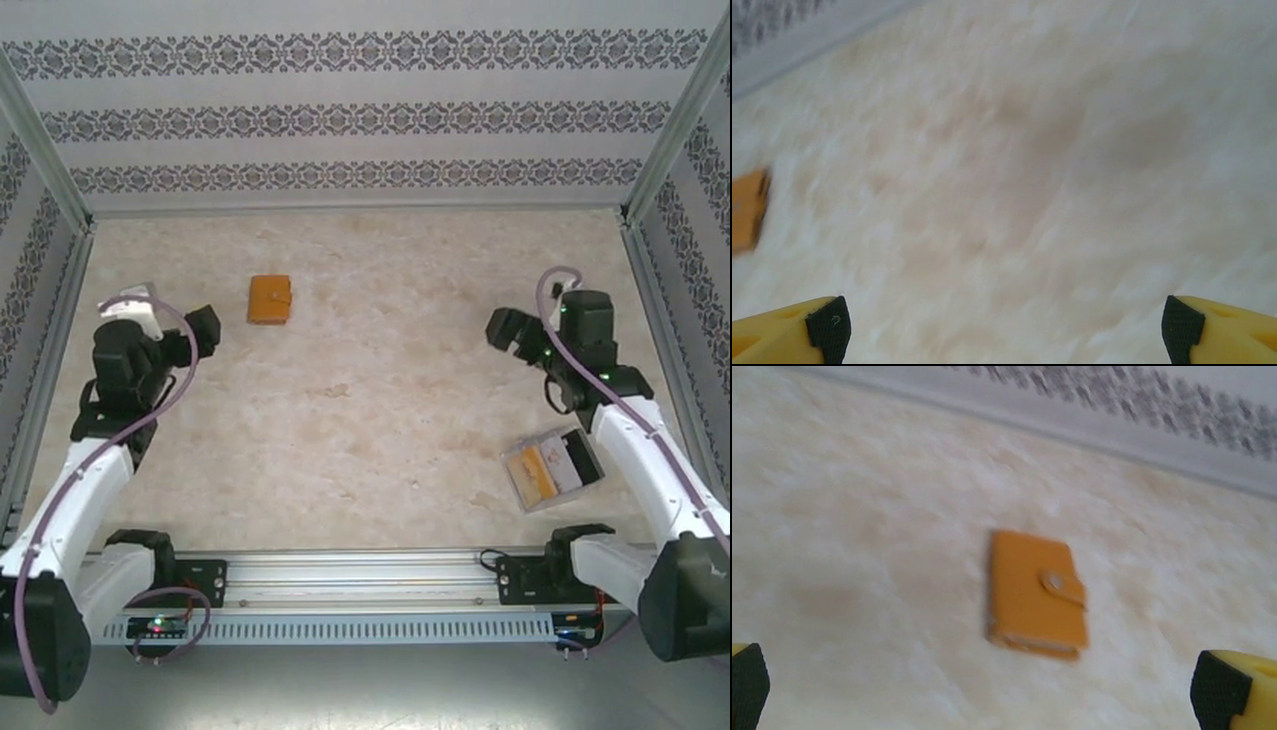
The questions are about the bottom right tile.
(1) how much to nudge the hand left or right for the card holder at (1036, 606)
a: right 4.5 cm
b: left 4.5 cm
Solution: a
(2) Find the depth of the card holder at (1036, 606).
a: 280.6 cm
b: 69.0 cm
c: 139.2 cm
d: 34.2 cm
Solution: d
